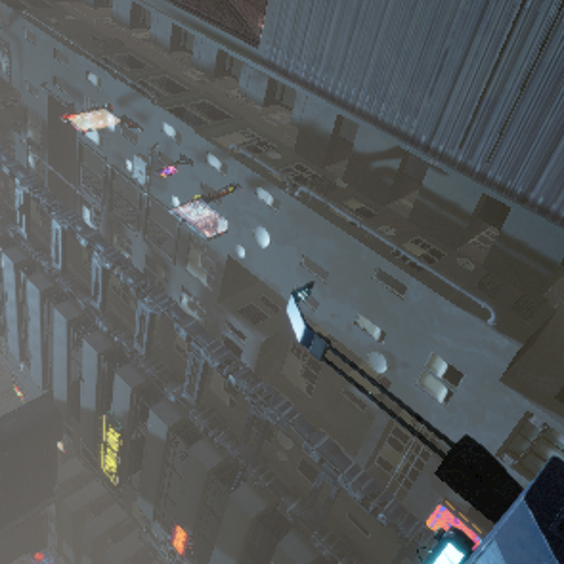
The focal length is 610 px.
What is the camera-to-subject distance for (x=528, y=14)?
14204mm

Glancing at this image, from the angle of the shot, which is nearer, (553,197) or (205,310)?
(553,197)

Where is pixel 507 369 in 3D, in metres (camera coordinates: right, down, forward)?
(7.15, 2.77, 20.34)

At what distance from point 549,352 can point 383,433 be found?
6.90m

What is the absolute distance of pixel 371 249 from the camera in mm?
21645

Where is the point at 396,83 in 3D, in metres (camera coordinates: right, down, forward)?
(3.12, -5.54, 16.99)

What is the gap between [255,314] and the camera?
29179 millimetres

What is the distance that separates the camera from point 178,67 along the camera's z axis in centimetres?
3449

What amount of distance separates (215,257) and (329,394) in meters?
8.15

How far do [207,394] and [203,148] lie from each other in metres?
13.4

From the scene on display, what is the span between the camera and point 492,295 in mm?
20921

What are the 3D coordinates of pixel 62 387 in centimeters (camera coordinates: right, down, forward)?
(-1401, 658, 3809)

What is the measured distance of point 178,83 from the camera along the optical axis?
96.4ft

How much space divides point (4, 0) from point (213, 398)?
25.3 metres

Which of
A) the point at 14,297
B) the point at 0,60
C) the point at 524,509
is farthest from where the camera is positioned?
the point at 14,297

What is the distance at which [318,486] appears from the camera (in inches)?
1007

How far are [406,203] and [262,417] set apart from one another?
11.5m

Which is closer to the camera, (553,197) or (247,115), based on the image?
(553,197)

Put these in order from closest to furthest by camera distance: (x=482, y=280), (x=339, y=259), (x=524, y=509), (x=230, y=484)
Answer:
(x=524, y=509) → (x=482, y=280) → (x=339, y=259) → (x=230, y=484)

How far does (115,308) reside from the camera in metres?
34.8

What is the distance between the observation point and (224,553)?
30.9 metres

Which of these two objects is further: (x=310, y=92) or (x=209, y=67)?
(x=209, y=67)

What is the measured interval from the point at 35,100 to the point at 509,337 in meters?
28.2
